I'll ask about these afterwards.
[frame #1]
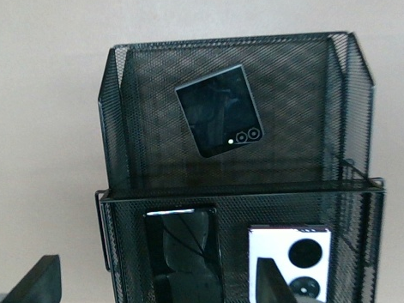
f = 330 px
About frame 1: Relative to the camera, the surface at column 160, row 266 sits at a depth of 32.8 cm.
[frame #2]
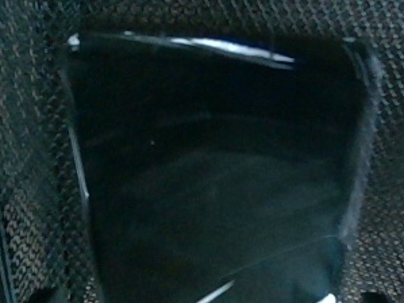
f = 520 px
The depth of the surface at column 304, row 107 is 12.7 cm.
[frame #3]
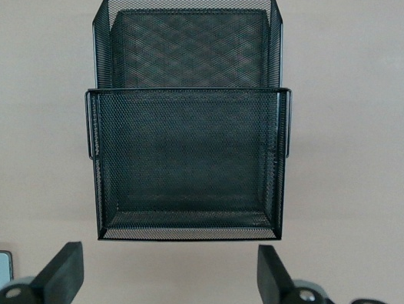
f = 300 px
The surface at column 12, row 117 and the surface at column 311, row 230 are 58.1 cm apart.
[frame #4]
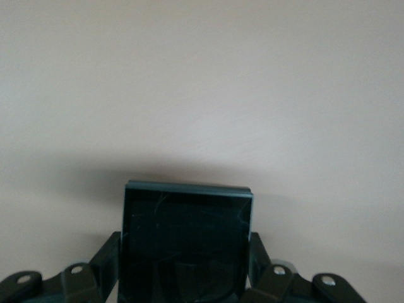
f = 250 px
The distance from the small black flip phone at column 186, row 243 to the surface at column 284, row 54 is 16.3 cm.
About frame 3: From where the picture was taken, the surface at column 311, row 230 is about 56.6 cm away.
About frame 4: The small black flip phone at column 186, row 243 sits 13.6 cm from the camera.
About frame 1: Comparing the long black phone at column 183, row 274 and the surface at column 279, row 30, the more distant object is the surface at column 279, row 30.
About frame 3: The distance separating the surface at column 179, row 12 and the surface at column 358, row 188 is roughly 44.6 cm.
